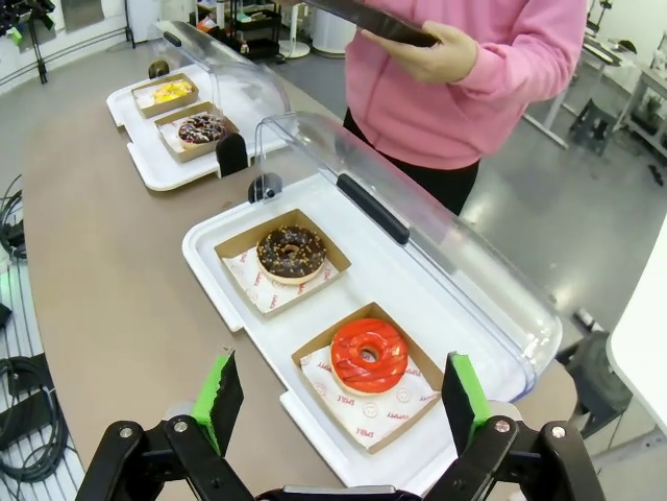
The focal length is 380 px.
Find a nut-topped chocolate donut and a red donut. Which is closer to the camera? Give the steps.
Nut-topped chocolate donut: pixel (290, 253), depth ≈ 50.8 cm
Red donut: pixel (367, 336), depth ≈ 43.2 cm
Compare the depths: 43.2 < 50.8
Closer to the camera: red donut
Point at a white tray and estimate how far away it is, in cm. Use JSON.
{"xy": [427, 308], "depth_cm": 50.9}
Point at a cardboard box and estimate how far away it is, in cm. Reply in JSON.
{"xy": [431, 373], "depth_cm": 43.1}
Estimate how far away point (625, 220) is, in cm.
224.1
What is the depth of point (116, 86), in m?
2.48
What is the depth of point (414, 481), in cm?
34.8
